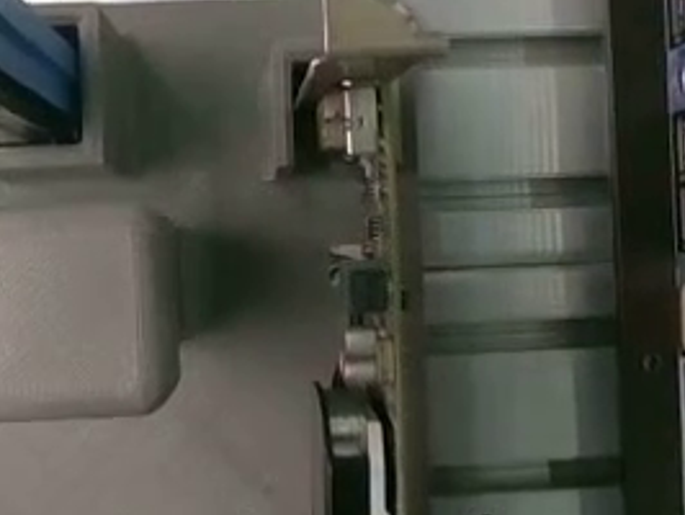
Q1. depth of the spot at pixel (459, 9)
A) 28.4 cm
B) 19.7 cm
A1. A)

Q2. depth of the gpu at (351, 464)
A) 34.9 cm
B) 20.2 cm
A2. B)

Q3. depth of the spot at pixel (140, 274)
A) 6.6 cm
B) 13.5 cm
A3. B)

